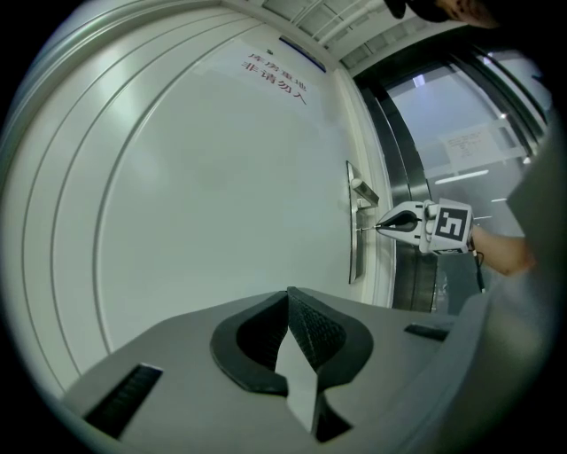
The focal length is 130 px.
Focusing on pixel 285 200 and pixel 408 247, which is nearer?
pixel 285 200

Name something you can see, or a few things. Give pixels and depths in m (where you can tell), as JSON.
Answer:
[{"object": "plate", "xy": [353, 258], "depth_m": 0.307}, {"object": "key", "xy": [368, 228]}]

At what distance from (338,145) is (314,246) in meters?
0.31

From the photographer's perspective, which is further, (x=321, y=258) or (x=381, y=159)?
(x=381, y=159)

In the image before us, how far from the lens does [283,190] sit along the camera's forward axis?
0.21 meters

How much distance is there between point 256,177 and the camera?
0.598ft

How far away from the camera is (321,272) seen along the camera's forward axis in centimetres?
23.8

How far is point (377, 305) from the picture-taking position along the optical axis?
0.32m

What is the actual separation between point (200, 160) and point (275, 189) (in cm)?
11.0

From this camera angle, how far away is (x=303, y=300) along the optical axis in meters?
0.09

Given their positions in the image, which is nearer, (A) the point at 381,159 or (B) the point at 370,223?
(B) the point at 370,223

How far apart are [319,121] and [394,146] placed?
0.69 metres

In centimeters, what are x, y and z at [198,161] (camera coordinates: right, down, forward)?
(-10.7, -7.8, 13.7)

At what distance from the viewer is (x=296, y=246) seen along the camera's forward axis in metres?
0.21

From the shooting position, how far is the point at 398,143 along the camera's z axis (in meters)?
0.62

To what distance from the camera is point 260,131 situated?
193mm

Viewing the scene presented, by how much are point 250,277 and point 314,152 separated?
0.27 m

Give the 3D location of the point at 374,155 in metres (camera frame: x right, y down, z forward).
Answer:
(0.331, -0.263, 0.414)
